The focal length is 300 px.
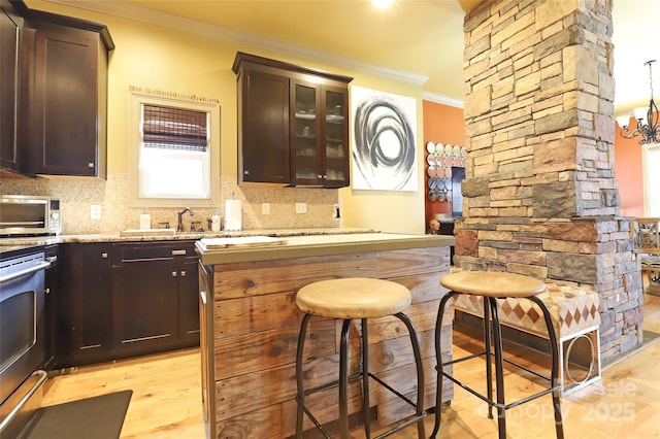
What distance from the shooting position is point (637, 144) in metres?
5.59

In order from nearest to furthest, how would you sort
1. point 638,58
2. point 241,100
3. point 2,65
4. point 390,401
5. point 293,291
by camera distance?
point 293,291
point 390,401
point 2,65
point 241,100
point 638,58

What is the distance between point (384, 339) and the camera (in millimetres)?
1445

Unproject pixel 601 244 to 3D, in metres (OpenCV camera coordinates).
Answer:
(1.83, 0.17, 2.02)

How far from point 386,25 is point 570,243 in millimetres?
2623

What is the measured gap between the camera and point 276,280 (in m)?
1.21

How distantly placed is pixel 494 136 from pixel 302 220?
209 cm

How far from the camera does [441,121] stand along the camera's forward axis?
16.1 feet

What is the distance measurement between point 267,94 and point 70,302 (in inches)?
91.7

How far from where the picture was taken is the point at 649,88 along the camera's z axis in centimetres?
477

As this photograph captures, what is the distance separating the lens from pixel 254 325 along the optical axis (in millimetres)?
1166

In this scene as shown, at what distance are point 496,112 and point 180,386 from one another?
127 inches

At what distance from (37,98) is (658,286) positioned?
6.84 meters

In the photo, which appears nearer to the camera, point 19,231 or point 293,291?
point 293,291

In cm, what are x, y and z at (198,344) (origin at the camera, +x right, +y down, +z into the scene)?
(-110, 105, 253)

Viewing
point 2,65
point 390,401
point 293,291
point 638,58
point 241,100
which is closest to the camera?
point 293,291

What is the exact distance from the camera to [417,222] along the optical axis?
4.32m

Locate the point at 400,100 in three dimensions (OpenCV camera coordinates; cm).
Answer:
(97, -164, 414)

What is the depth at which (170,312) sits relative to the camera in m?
2.37

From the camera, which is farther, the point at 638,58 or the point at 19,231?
the point at 638,58

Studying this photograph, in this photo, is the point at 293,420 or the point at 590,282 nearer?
the point at 293,420

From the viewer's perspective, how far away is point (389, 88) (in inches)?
160

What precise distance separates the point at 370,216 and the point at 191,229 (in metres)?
2.15
